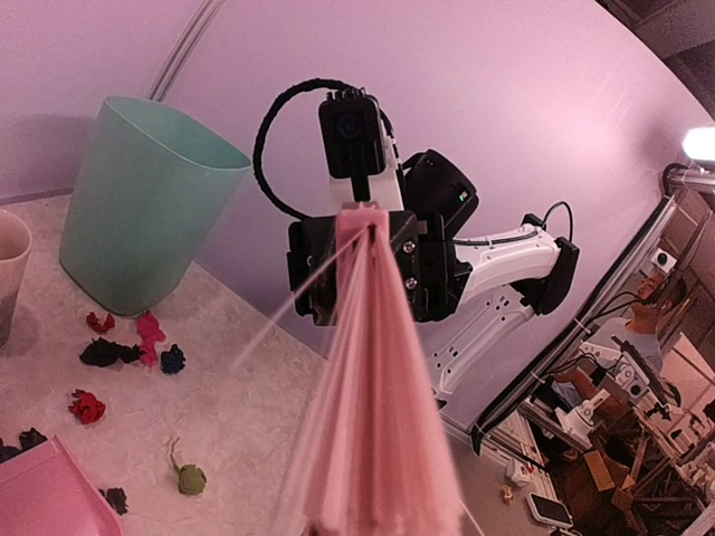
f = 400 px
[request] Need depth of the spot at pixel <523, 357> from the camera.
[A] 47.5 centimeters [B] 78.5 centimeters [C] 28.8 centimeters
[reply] [B]
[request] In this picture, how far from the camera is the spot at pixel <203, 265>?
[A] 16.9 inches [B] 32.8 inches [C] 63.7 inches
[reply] [B]
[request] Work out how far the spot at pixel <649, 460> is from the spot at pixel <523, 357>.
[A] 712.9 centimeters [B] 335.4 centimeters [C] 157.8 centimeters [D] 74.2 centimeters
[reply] [B]
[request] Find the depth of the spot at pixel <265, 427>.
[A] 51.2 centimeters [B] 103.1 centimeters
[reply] [A]
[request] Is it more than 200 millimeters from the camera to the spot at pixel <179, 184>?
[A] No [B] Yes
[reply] [B]
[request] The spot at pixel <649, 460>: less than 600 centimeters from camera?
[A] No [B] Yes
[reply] [B]
